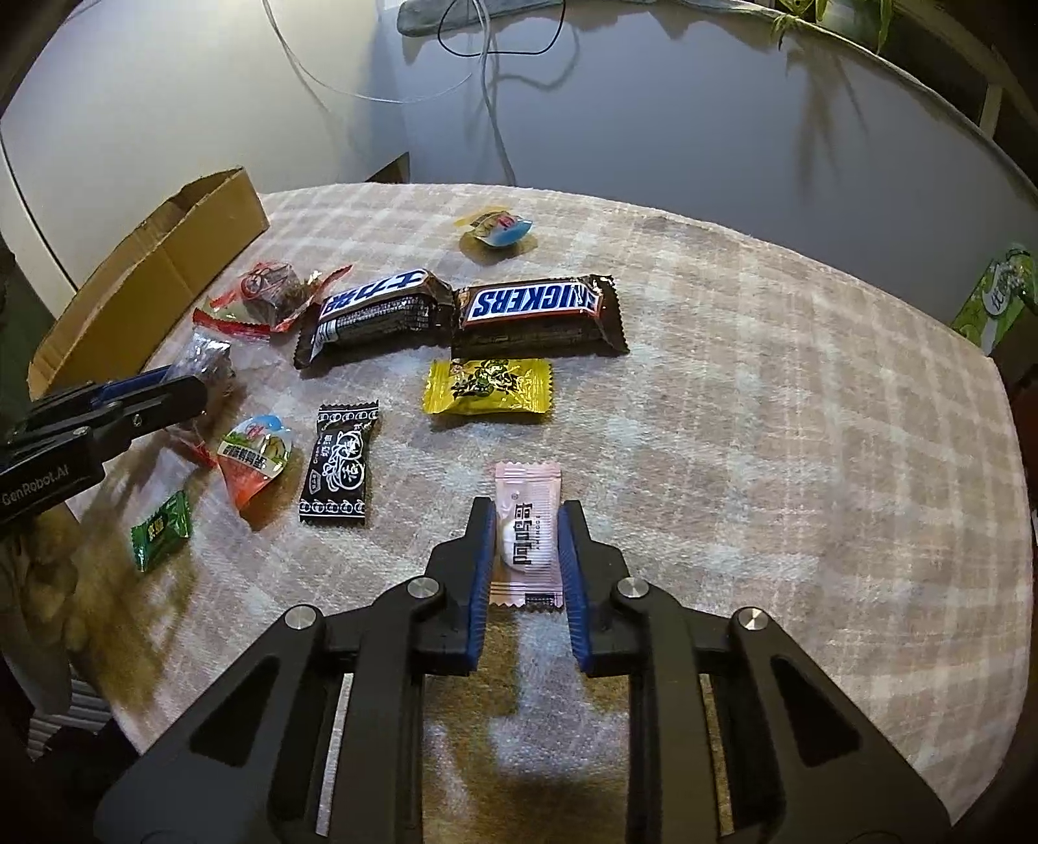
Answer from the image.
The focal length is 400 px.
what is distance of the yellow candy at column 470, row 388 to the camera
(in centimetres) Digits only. 15.0
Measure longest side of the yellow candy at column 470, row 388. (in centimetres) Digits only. 4.9
